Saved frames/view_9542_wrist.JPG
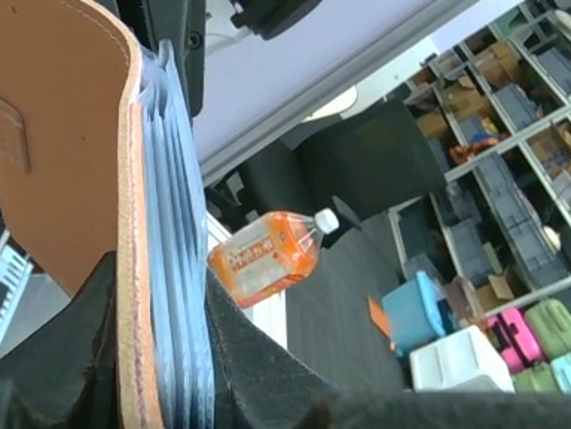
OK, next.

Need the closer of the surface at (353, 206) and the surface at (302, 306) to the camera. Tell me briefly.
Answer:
the surface at (353, 206)
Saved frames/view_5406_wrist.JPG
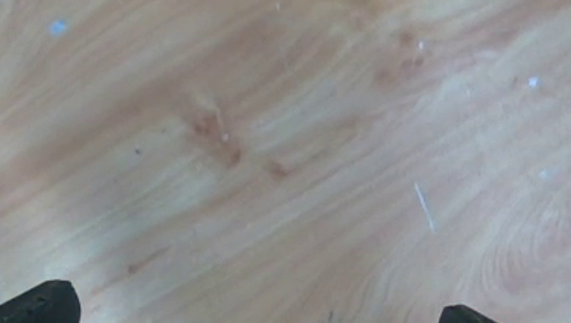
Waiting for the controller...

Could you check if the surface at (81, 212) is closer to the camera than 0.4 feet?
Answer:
no
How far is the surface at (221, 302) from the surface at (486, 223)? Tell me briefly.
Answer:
roughly 0.4 feet
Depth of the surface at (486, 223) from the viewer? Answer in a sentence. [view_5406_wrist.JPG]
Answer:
The camera is 1.0 feet from the surface at (486, 223).
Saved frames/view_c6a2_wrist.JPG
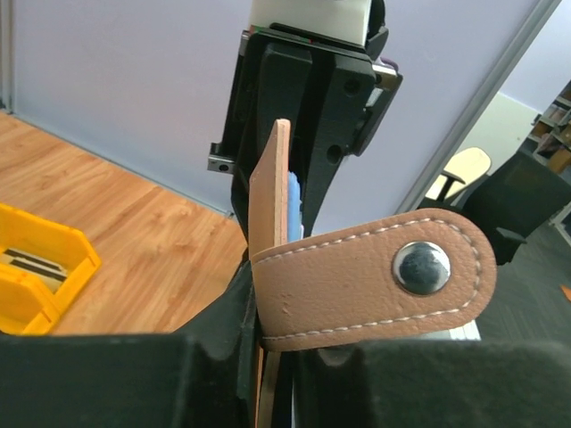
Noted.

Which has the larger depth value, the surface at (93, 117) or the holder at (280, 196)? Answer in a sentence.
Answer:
I'd go with the surface at (93, 117).
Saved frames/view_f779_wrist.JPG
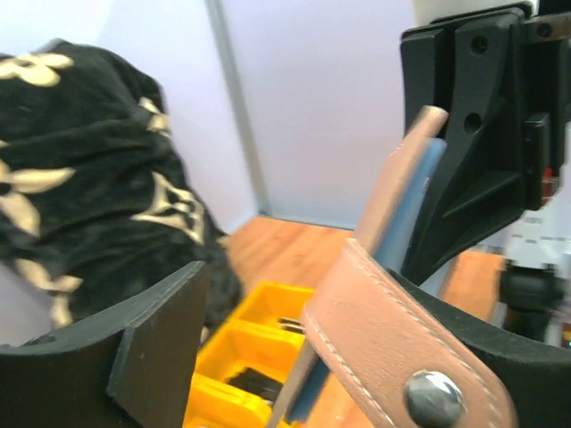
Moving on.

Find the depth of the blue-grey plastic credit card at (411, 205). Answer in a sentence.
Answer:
That's 0.6 feet.
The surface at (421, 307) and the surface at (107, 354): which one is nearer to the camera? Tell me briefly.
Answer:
Closer: the surface at (107, 354)
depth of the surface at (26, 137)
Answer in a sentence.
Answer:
The camera is 1.8 feet from the surface at (26, 137).
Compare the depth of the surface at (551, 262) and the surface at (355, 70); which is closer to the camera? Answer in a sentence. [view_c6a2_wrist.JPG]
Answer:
The surface at (355, 70) is in front.
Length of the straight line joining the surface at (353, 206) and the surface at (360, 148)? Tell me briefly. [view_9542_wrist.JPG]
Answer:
0.9 feet or so.
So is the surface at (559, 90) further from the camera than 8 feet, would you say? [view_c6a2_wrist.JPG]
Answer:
yes
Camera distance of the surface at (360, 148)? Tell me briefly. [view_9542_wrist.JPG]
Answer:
Somewhere near 8.9 feet.
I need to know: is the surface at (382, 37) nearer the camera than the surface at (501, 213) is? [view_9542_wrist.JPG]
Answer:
yes
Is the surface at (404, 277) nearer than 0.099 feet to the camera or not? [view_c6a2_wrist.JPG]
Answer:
no
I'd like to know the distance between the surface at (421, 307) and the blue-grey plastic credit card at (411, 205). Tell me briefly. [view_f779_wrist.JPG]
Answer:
roughly 0.3 feet
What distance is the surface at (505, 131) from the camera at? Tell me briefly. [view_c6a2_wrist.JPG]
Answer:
Close to 11.8 feet.
